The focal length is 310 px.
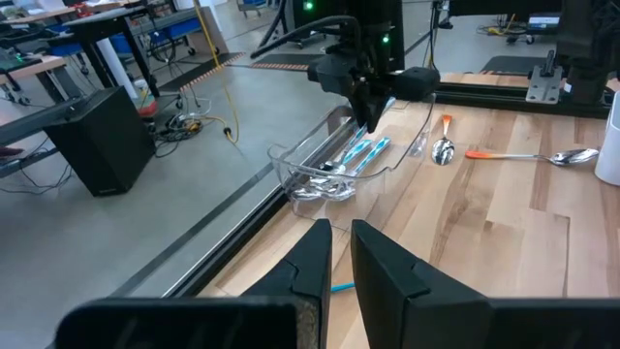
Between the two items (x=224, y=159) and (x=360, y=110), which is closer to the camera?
(x=360, y=110)

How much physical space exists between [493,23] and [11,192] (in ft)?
16.897

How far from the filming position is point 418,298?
0.058 meters

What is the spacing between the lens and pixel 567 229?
37.3cm

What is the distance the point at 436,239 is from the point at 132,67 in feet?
13.557

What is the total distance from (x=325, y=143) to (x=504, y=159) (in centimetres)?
29.9

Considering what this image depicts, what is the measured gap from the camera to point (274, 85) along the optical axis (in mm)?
3492

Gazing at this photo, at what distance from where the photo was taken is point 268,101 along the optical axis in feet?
10.386

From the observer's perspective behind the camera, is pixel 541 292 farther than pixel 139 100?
No

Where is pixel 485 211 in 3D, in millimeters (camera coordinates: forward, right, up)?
(416, 231, -46)

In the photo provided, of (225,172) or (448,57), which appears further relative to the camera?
(448,57)

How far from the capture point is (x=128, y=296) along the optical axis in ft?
4.832

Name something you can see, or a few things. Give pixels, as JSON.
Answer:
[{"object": "clear tray", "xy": [320, 154]}]

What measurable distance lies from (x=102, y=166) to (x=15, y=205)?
34.98 inches

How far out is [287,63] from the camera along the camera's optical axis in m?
4.043

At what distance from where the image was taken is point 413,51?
3524 mm

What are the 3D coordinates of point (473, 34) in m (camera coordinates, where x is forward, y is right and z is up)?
(3.753, 1.936, 1.725)

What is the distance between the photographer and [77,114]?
77.25 inches
